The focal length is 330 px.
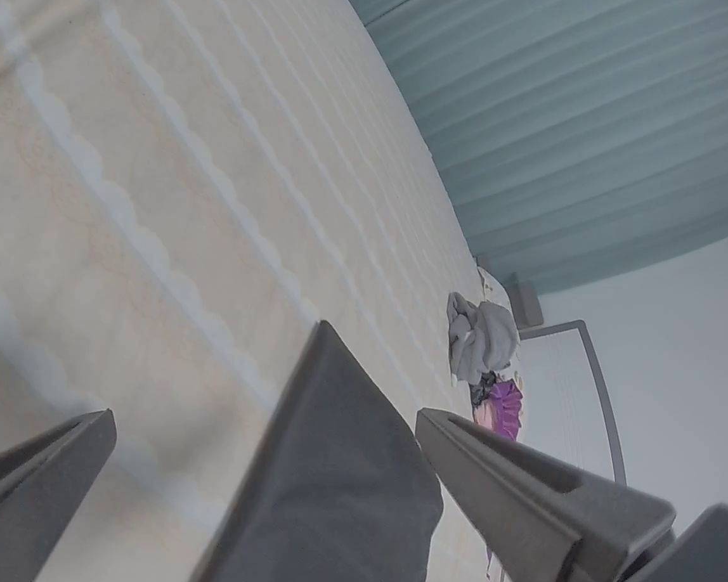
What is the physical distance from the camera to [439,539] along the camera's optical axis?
450 mm

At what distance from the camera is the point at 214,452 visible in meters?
0.145

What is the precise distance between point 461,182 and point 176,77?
1.658m

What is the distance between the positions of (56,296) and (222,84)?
20.7cm

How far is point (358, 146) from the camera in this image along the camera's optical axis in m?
0.462

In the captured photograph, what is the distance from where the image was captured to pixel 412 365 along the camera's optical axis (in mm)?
442

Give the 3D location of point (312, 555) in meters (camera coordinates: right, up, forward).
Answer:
(-0.021, -0.167, 0.177)

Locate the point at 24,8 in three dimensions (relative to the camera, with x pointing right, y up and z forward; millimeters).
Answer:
(-162, 147, 70)

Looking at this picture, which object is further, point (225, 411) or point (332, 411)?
point (332, 411)

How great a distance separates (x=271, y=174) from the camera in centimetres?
24.4

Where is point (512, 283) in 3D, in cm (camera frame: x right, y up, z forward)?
(88.5, 3.6, 197.2)

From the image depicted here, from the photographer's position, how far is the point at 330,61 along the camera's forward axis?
1.534 feet

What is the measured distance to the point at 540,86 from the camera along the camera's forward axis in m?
1.293

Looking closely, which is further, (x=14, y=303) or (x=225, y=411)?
(x=225, y=411)

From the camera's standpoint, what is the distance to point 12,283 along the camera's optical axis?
0.244 ft

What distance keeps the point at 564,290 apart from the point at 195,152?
2.167m

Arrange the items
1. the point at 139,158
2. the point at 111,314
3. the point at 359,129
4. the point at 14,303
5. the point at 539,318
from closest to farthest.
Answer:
1. the point at 14,303
2. the point at 111,314
3. the point at 139,158
4. the point at 359,129
5. the point at 539,318

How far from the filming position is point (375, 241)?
0.417 m

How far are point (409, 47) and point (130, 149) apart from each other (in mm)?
1566

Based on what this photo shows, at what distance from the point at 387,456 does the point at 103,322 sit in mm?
267

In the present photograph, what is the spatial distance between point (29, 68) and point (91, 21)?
62 millimetres

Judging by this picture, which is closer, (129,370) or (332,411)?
(129,370)

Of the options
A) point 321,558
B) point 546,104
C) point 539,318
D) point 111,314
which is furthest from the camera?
point 539,318
